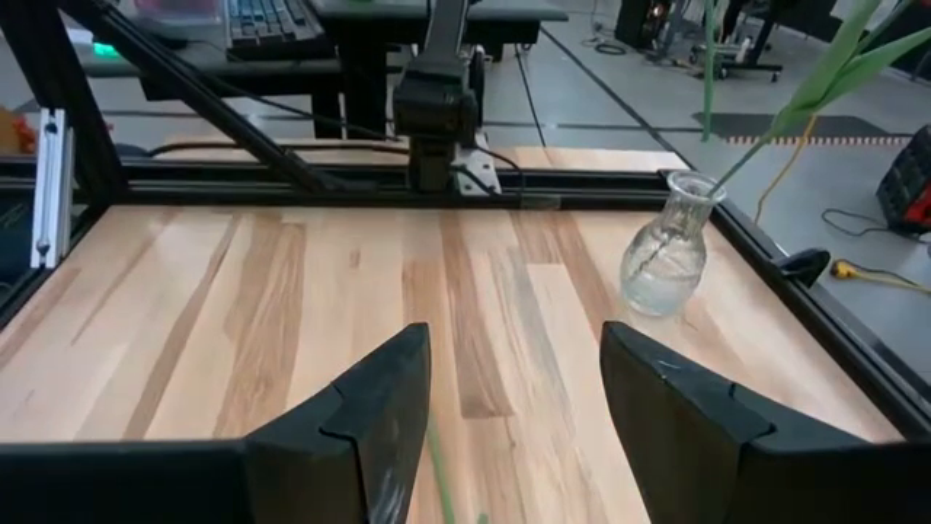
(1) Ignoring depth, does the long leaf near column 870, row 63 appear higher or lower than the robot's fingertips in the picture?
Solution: higher
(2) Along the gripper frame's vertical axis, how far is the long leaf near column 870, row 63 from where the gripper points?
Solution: up 7.2 cm
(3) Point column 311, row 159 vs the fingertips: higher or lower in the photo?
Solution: higher
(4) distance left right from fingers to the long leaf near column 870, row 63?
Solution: right 24.6 cm
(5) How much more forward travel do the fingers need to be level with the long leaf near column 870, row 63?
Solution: 23.3 cm
